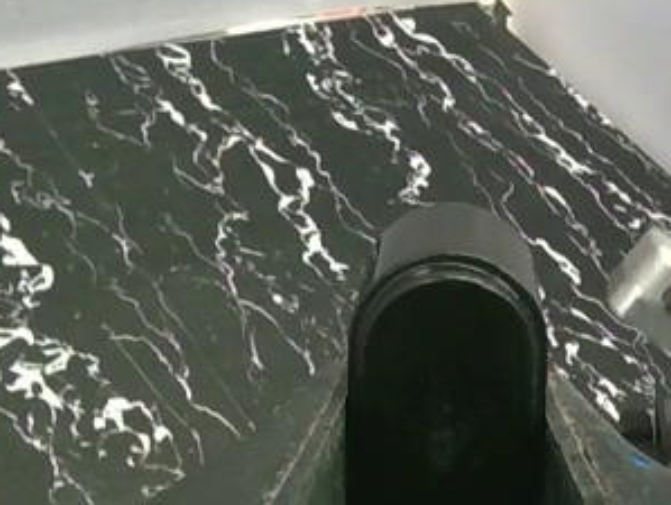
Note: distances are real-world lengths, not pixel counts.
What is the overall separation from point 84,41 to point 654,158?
53.6 cm

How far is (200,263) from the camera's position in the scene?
2.031ft

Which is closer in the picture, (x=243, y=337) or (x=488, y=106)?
(x=243, y=337)

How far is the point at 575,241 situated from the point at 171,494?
0.674 meters

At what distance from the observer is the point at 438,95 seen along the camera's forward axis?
2.729 feet

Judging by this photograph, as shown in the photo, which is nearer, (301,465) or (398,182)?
(301,465)

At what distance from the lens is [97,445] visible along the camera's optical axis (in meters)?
0.508

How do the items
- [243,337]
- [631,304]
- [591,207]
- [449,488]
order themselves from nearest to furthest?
[449,488] < [631,304] < [243,337] < [591,207]

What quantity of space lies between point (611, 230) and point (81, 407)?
0.463 m

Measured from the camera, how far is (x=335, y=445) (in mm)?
117

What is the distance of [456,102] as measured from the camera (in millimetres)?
832

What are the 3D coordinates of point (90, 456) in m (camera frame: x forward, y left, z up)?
(0.503, 0.133, -0.113)

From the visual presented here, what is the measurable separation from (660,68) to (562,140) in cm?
14.2

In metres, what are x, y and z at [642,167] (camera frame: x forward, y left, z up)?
(0.832, -0.300, 0.084)

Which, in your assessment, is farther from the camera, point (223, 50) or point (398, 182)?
point (223, 50)

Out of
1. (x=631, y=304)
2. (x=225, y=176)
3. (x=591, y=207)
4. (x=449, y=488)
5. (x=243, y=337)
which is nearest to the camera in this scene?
(x=449, y=488)

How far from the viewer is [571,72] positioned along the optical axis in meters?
0.954

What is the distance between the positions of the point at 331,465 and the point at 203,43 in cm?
72.4

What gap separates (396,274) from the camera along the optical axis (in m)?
0.116

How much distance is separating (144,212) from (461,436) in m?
0.544

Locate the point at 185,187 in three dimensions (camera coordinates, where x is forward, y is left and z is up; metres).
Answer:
(0.668, 0.108, 0.047)

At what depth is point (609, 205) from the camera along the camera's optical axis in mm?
777

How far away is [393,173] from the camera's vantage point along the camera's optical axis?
0.736m
